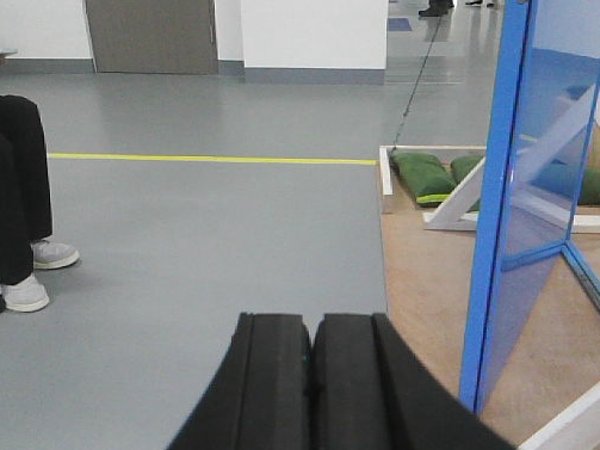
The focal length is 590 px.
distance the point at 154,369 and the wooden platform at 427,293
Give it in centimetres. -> Approximately 79 cm.
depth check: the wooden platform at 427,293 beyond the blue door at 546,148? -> Yes.
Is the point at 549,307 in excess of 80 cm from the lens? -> Yes.
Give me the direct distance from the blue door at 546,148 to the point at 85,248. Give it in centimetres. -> Approximately 155 cm.
